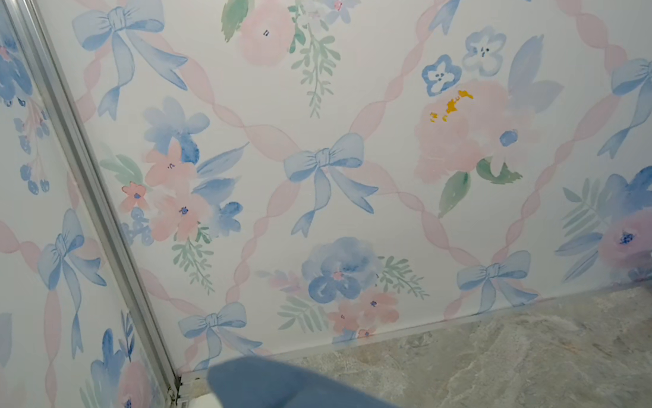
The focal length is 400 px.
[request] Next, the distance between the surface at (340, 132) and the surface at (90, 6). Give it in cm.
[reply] About 45.2cm
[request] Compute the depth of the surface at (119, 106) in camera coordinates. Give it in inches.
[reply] About 24.4in
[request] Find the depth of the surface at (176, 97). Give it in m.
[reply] About 0.634m
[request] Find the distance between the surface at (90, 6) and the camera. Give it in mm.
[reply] About 554mm
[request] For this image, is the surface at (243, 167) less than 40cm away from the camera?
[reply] No
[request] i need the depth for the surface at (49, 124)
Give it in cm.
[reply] About 54.8cm
